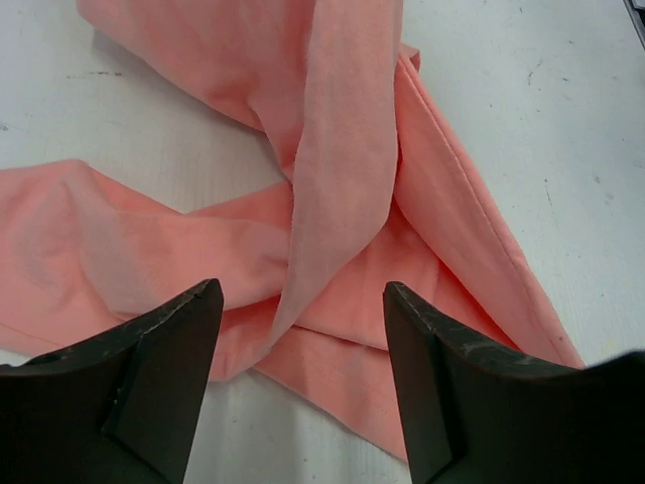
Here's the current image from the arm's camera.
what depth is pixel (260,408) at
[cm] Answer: around 19.9cm
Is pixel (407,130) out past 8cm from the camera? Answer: yes
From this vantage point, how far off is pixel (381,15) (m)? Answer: around 0.132m
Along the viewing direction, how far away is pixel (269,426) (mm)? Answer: around 197mm
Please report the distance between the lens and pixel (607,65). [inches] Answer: around 14.1in
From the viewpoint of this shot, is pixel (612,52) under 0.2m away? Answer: no
